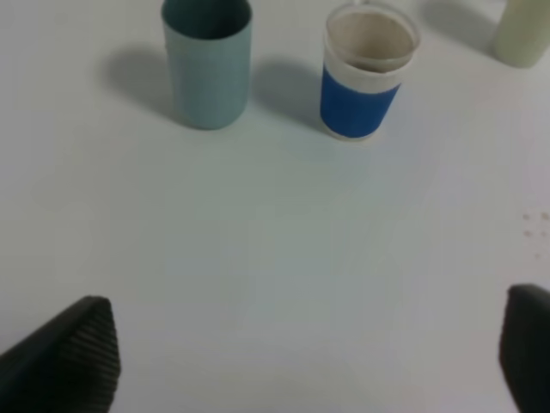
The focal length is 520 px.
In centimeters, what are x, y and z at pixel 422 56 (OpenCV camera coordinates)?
(13.6, -14.6, 50.3)

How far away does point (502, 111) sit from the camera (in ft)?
1.529

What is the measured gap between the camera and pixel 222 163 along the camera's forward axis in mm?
403

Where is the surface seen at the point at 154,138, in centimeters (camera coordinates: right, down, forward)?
(-9.9, -5.5, 41.1)

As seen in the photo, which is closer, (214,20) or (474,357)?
(474,357)

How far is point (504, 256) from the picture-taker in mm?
374

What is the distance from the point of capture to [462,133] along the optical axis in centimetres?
44.5

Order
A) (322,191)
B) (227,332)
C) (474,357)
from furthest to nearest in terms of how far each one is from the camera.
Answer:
(322,191)
(227,332)
(474,357)

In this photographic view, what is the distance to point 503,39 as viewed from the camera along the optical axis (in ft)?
1.587

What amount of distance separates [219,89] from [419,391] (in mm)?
245

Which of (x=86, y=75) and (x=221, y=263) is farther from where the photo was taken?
(x=86, y=75)

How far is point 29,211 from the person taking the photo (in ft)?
1.182

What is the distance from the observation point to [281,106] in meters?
0.447

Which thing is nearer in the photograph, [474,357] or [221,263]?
[474,357]

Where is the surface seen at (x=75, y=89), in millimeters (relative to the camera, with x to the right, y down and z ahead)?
(-170, -100, 437)

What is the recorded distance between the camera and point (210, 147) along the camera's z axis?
411 millimetres

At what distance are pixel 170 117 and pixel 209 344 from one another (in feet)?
0.652

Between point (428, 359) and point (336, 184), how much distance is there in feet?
0.948

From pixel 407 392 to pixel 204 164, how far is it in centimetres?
21.5

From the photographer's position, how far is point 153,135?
0.414 meters

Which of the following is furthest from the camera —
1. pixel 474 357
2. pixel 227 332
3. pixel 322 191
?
pixel 322 191

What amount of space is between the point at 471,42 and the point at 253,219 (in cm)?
31.1

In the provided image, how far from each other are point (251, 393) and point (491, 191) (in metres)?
0.243
